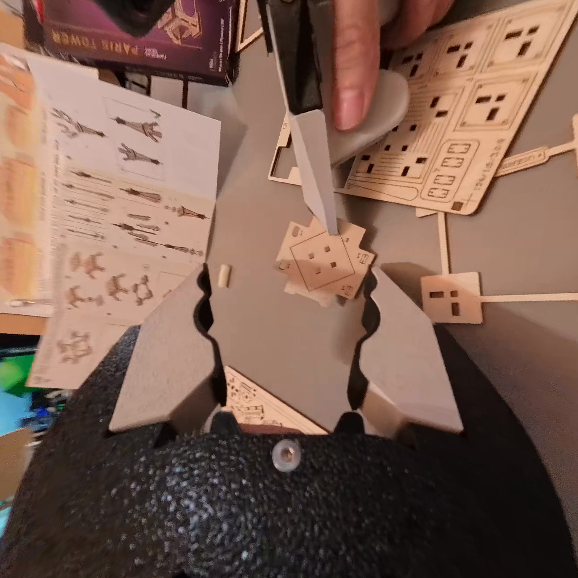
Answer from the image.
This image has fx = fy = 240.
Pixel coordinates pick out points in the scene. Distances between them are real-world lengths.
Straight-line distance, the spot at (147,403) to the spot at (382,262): fourteen centimetres.
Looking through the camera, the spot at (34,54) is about twenty-five centimetres away.
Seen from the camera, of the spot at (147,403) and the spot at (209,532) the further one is the spot at (147,403).
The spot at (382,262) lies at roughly fifteen centimetres from the camera.
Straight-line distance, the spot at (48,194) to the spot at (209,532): thirty-nine centimetres.
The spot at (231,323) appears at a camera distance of twenty-seven centimetres.
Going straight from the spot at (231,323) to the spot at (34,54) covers thirty-five centimetres.
